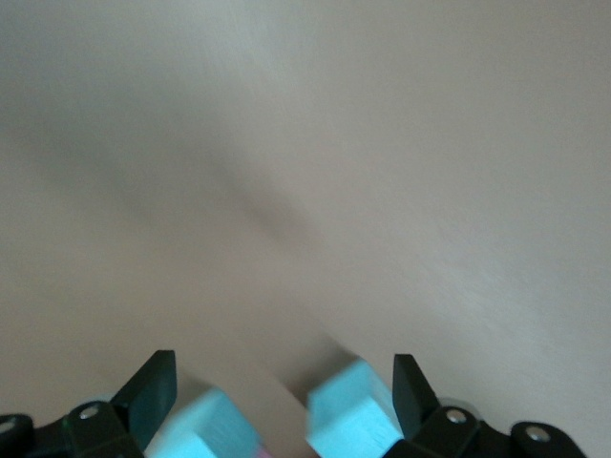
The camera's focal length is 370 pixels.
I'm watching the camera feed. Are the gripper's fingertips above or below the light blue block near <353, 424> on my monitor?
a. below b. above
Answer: b
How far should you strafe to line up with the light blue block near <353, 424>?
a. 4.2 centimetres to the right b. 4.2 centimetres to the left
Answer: a
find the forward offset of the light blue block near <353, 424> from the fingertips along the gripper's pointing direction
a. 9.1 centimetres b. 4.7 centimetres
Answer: a
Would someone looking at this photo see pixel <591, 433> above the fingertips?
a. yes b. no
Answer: b
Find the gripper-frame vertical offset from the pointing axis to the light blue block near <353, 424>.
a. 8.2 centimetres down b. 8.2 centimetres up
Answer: a
